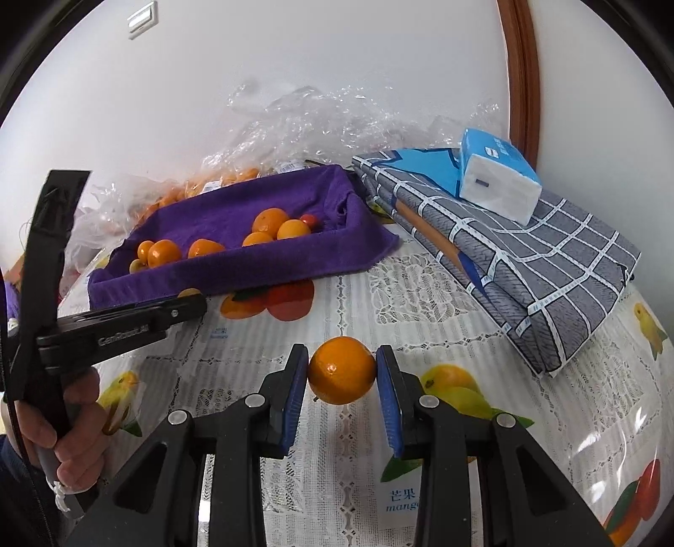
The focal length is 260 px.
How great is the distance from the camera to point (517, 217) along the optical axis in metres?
0.230

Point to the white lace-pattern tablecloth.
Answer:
[421, 295]

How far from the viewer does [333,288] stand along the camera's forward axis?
0.687 feet

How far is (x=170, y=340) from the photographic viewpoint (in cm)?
18.6

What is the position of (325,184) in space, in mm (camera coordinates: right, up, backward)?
(-22, 140, -337)

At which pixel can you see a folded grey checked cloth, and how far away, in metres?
(527, 253), 0.178 metres

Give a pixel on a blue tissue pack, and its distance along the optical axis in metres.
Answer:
(497, 181), 0.214 metres

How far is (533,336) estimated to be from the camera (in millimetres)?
123

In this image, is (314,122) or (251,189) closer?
(251,189)

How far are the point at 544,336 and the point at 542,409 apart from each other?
1.74 inches

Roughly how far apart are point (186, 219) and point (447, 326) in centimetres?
40.1

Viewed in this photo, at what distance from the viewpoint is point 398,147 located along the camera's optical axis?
38.4 cm

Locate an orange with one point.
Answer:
[342,373]

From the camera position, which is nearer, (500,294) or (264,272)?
(500,294)

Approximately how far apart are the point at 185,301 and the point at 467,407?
0.201m

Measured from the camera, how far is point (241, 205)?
36.5 cm

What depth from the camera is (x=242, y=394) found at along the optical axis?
0.146m

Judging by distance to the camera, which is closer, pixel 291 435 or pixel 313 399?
pixel 291 435

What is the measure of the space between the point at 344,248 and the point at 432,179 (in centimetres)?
15.5

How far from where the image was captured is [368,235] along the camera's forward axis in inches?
8.67

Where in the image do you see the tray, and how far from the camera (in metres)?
(236, 278), 0.213 metres

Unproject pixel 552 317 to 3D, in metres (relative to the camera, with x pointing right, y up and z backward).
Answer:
(0.124, -0.018, -0.115)
